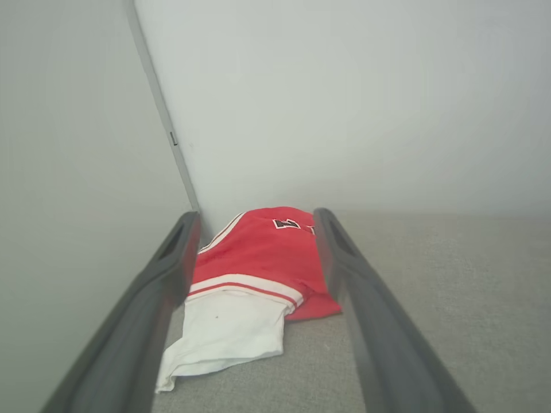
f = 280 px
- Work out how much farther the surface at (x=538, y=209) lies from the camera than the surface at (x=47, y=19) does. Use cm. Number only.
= 9.4
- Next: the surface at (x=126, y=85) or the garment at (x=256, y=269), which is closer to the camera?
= garment at (x=256, y=269)
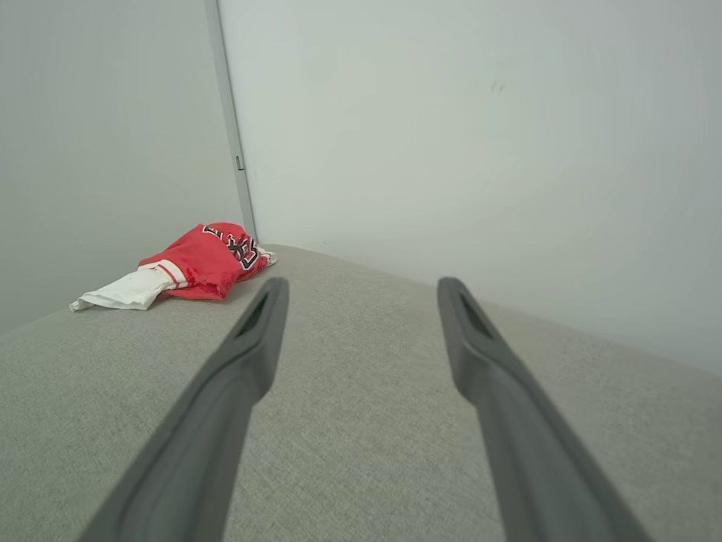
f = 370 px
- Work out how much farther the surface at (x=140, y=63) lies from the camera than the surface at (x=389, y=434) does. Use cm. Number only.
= 46.8
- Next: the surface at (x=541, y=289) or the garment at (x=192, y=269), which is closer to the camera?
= garment at (x=192, y=269)
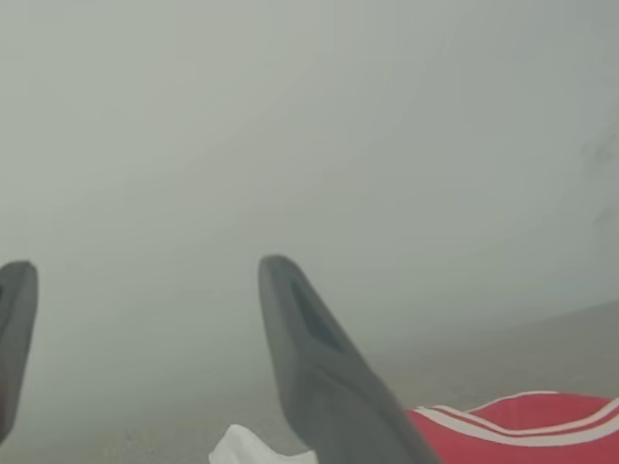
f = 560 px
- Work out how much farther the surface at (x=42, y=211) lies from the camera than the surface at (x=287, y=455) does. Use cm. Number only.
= 9.9
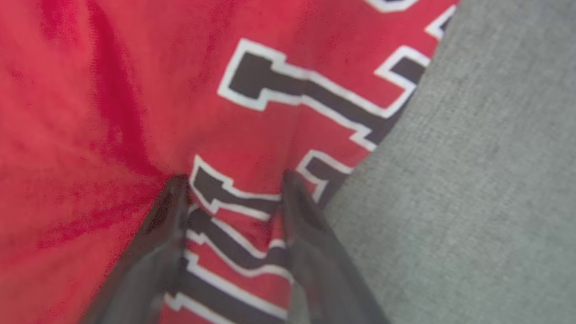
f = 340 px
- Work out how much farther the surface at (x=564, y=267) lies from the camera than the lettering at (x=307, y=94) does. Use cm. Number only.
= 2.3
